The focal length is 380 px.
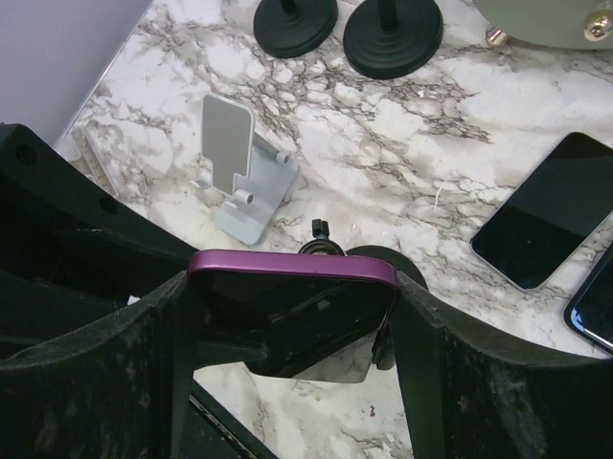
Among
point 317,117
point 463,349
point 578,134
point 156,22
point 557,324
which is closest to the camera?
point 463,349

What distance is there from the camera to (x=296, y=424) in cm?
36.7

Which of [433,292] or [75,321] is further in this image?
[433,292]

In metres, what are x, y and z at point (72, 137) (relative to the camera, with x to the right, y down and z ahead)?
(-0.355, -0.143, 0.556)

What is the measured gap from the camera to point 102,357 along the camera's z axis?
0.074 m

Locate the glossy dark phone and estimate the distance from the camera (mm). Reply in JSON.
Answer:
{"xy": [292, 306], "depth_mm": 133}

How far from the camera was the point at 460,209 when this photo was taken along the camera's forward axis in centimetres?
36.5

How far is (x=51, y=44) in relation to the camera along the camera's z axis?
55.3 cm

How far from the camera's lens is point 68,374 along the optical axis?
0.064 metres

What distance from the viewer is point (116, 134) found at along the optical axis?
54.0 cm

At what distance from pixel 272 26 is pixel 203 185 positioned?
0.240 metres

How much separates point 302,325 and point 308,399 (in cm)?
26.0

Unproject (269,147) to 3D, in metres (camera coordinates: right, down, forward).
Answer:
(-0.043, -0.091, 0.404)

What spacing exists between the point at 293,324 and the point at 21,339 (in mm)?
87

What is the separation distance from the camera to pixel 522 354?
67 millimetres

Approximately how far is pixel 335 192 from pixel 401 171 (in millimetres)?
73

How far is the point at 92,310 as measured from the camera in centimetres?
13.1

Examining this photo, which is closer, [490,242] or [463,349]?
[463,349]
